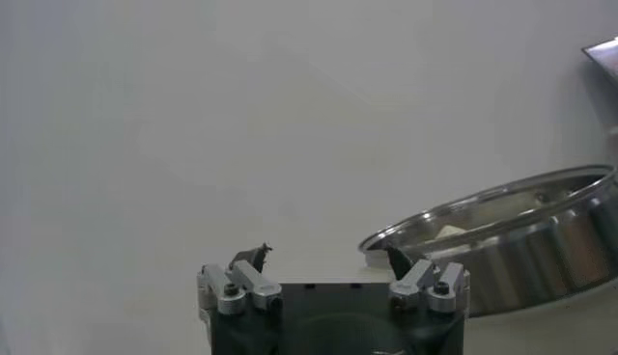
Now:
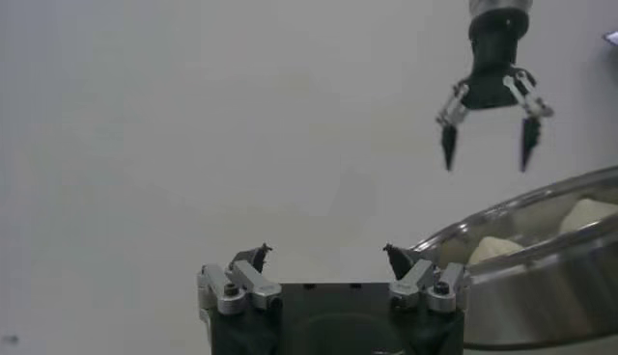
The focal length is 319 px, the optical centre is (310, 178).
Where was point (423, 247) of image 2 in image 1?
[389, 232]
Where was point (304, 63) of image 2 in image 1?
[292, 47]
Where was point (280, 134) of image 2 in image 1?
[263, 116]
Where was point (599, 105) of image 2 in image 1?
[565, 117]
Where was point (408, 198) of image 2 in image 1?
[382, 188]
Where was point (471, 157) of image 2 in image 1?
[445, 155]
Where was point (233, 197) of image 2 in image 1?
[211, 173]
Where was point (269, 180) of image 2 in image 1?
[249, 160]
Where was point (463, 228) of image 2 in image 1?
[426, 217]
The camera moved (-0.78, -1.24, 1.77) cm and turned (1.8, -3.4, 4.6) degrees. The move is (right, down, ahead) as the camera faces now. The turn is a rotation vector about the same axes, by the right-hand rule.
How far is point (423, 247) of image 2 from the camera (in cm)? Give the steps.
In image 1: (389, 232)
Lens distortion: small
With the camera's turn undone = (389, 232) rotated by (-1.8, 3.4, -4.6) degrees = (415, 236)
Parallax in y = 236 - 247 = -11 px
Pixels from centre = 236 - 178 = 58 px
Depth = (focal length · move down - pixels from centre · move ahead) / parallax = (319 · (-1.24) - 58 · 1.77) / (-11) = (-395.56 - 102.66) / (-11) = -498.22 / (-11) = 45.3 cm
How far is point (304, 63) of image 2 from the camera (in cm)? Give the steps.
In image 1: (292, 47)
Lens distortion: small
With the camera's turn undone = (292, 47) rotated by (-1.8, 3.4, -4.6) degrees = (301, 60)
Parallax in x = 301 - 304 = -3 px, too small to triangulate
Depth ≈ 78.2 cm
